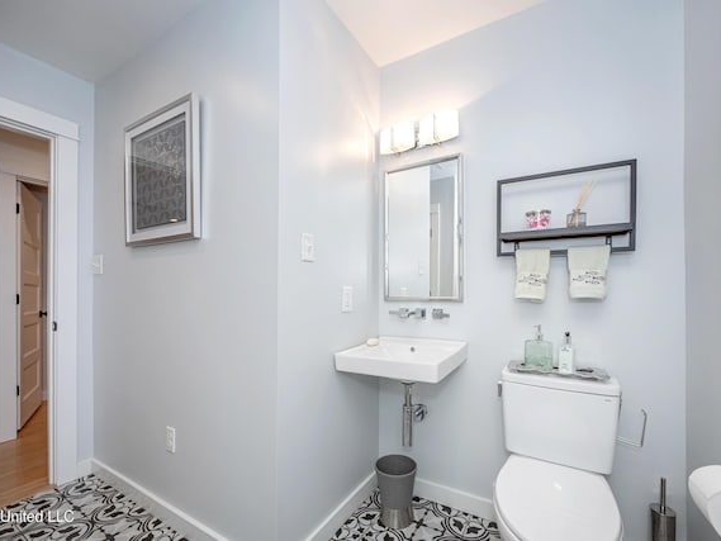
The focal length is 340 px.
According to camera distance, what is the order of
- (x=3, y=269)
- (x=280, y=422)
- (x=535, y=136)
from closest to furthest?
(x=280, y=422), (x=535, y=136), (x=3, y=269)

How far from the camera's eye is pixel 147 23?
1.73 m

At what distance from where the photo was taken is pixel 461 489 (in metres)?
1.78

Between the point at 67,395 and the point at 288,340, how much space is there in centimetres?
169

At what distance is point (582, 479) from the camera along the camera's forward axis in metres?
1.24

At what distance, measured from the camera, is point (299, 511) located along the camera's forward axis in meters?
1.43

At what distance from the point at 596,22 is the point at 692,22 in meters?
0.36

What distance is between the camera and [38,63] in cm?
201

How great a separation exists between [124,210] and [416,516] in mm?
2284

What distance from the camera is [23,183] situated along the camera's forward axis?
2799 mm

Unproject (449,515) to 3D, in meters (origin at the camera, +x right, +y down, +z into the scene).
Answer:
(0.46, 1.25, 1.74)

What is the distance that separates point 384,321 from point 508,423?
2.76 feet

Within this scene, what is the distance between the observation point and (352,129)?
72.8 inches

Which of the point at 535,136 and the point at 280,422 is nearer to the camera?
the point at 280,422

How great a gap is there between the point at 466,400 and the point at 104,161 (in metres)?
2.55

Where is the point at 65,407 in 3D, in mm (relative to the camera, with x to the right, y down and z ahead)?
(-1751, 813, 2082)

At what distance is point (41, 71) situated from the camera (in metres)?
2.02

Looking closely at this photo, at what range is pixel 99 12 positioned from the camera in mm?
1657

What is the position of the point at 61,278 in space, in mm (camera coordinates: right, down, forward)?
(-1784, 45, 2094)

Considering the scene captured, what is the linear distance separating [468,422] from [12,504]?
7.99 feet

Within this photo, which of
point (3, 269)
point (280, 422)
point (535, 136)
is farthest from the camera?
point (3, 269)

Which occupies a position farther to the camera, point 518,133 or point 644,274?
point 518,133

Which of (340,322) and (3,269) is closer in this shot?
(340,322)
